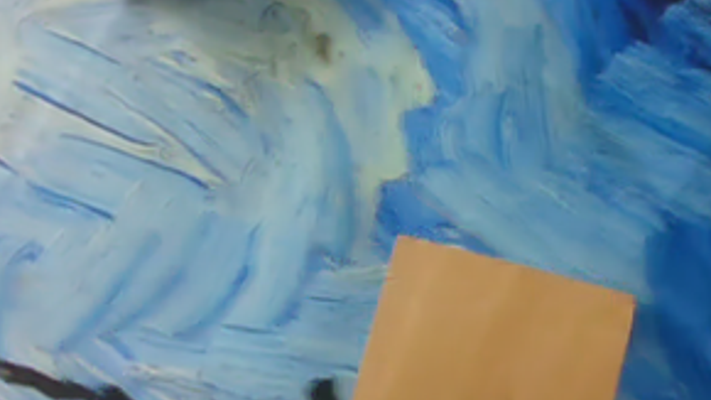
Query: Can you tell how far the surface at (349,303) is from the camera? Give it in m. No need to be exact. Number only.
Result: 0.37
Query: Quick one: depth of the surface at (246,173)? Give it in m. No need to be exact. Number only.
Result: 0.38
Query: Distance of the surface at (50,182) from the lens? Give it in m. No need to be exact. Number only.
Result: 0.38
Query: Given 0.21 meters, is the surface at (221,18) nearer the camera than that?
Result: No.
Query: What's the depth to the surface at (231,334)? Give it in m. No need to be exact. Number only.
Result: 0.37
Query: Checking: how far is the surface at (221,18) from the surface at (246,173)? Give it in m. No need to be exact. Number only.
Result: 0.05
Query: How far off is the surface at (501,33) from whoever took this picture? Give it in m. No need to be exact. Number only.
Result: 0.37
